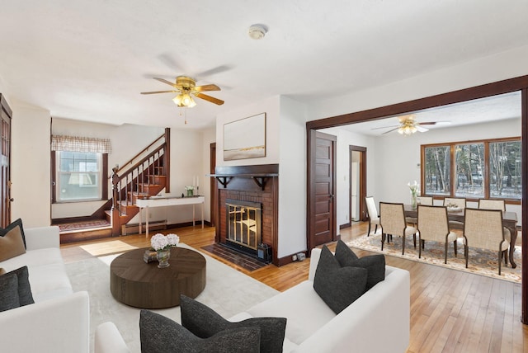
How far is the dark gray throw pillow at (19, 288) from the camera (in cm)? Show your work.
Endpoints: (17, 268), (17, 307)
Real size ≈ 23.8 cm
Size in pixels = 307 − 268 = 39 px
Focal length ≈ 250 px
Depth = focal length × real size ÷ size in pixels = 250 × 23.8 ÷ 39 = 152.6 cm
